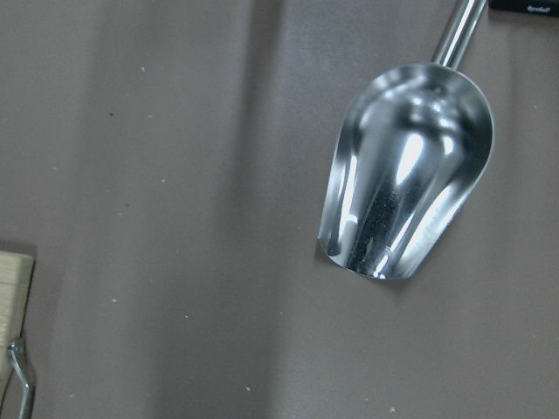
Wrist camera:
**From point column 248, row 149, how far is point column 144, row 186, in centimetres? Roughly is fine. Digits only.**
8

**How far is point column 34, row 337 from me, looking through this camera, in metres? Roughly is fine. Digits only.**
0.30

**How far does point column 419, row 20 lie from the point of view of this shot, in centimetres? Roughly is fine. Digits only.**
31

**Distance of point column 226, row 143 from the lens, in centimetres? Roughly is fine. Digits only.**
31

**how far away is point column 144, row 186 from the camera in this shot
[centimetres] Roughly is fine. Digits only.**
31

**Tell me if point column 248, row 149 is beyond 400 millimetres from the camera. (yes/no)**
No

